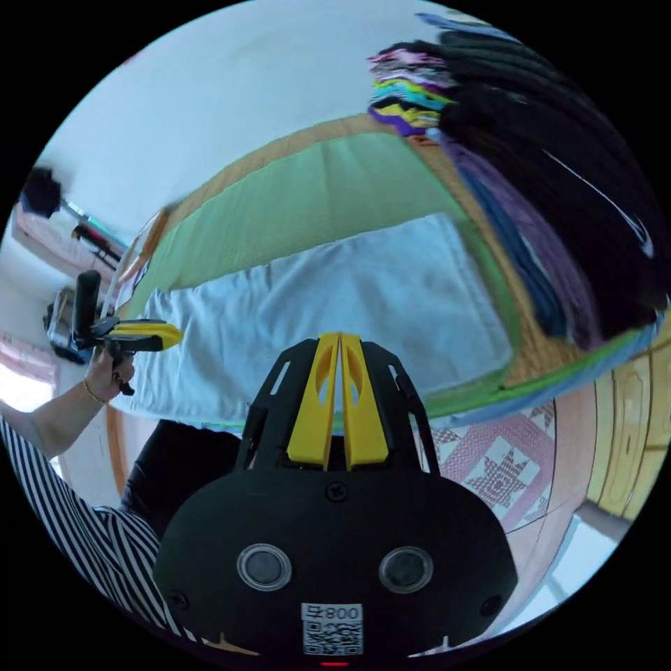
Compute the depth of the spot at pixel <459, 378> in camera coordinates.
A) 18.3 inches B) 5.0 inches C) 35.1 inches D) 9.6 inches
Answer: D
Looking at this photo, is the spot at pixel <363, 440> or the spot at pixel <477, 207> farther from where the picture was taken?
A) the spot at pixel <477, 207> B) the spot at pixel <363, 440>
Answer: A
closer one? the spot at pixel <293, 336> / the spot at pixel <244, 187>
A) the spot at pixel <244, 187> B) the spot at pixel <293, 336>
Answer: B
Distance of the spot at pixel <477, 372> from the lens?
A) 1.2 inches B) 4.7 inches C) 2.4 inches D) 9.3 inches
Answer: D
